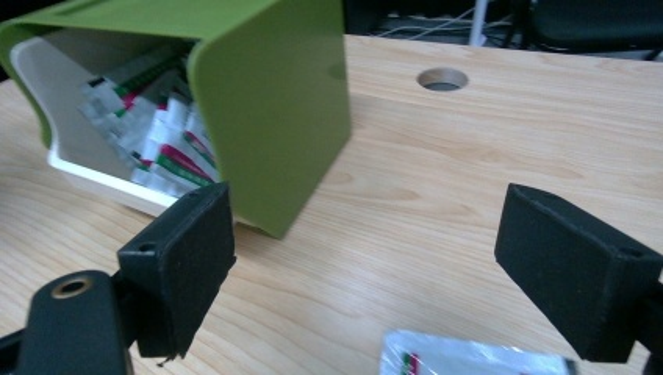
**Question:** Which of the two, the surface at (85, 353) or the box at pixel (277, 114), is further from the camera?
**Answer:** the box at pixel (277, 114)

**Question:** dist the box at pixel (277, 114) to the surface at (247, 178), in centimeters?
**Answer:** ~3.8 cm

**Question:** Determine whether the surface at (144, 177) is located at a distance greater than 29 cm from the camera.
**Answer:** no

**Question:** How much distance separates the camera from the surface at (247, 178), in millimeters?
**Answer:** ~167 mm

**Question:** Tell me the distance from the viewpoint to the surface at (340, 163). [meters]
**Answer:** ~0.265 m

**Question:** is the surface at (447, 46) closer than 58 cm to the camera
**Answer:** yes

